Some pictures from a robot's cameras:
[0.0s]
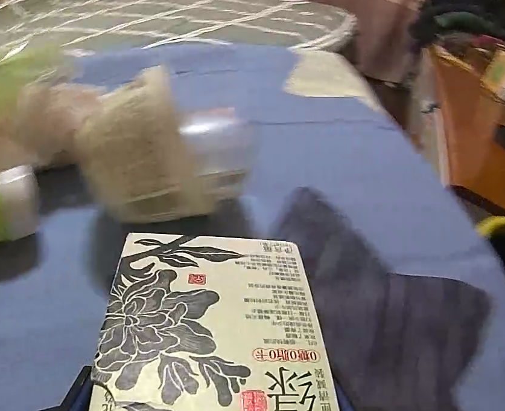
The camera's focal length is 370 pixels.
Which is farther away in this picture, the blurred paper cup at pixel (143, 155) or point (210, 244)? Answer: the blurred paper cup at pixel (143, 155)
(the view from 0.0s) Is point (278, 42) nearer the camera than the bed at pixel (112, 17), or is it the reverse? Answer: point (278, 42)
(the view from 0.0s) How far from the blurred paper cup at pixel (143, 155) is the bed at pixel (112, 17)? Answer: 1.611 m
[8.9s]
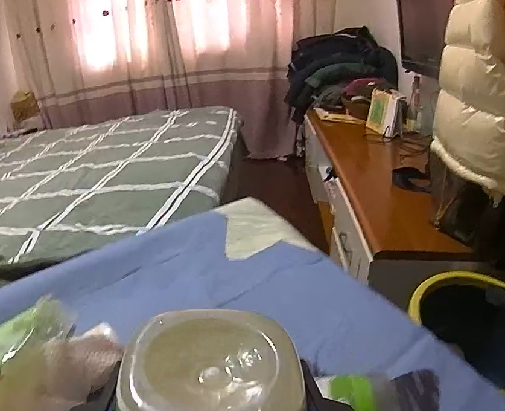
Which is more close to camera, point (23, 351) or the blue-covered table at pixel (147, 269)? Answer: point (23, 351)
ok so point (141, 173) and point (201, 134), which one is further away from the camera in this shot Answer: point (201, 134)
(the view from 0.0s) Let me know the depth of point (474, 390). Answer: 0.158 m
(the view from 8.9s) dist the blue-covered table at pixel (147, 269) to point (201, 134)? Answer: 1.388 m
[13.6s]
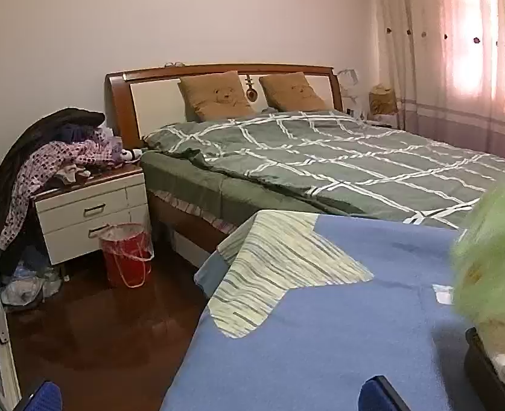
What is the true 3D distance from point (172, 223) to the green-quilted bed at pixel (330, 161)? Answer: 0.809 m
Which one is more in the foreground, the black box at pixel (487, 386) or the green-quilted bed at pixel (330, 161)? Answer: the black box
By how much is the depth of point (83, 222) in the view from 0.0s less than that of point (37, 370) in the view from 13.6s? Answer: 0.957 m
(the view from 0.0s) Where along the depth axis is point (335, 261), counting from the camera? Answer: 0.209 m
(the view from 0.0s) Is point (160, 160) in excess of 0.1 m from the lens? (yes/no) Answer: yes
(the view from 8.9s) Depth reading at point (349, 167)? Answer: 1.296 m
